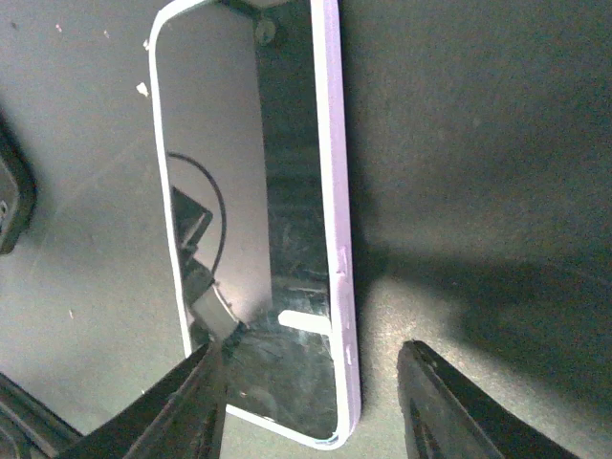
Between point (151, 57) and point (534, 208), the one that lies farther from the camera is point (151, 57).
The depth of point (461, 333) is 0.100m.
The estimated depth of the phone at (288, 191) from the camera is 0.112m.
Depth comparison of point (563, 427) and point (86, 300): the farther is point (86, 300).
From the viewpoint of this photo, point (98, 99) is 0.183m away.
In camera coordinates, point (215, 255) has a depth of 0.135m.
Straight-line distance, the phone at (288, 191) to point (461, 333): 0.062m.
